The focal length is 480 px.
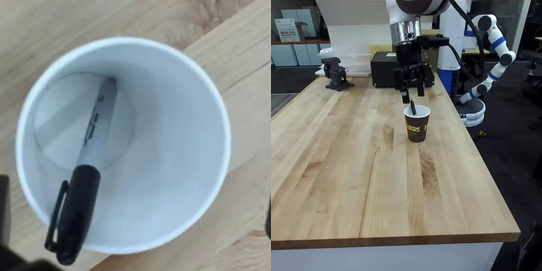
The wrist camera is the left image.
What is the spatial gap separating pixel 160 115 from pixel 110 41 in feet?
0.263

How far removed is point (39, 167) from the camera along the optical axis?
0.248m

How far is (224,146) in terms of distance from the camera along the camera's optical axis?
20.8 centimetres

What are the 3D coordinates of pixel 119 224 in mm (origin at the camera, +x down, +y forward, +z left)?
(41, 224, 8)

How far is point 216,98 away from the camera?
0.669 feet

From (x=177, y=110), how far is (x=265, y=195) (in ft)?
0.423

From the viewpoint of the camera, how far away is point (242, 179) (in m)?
0.335

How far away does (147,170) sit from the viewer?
0.870ft

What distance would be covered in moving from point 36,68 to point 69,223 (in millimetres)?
130

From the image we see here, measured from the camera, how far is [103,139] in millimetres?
236

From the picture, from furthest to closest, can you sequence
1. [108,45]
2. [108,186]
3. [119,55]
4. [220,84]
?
[220,84] → [108,186] → [119,55] → [108,45]

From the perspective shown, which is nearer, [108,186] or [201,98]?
[201,98]

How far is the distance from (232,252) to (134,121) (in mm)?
118

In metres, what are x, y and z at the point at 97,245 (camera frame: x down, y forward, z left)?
(0.046, 0.200, 0.016)

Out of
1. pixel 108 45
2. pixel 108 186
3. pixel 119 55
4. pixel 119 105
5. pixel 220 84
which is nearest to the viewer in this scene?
pixel 108 45

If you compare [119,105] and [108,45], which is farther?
[119,105]

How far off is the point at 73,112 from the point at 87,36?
0.047 m

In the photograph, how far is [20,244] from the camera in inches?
11.83

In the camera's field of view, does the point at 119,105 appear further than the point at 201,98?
Yes

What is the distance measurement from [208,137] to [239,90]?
115mm

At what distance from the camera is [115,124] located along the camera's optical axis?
0.981ft

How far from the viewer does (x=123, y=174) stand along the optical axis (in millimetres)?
281

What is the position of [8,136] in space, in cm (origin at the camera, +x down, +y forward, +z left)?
(0.1, 29.0, 7.8)
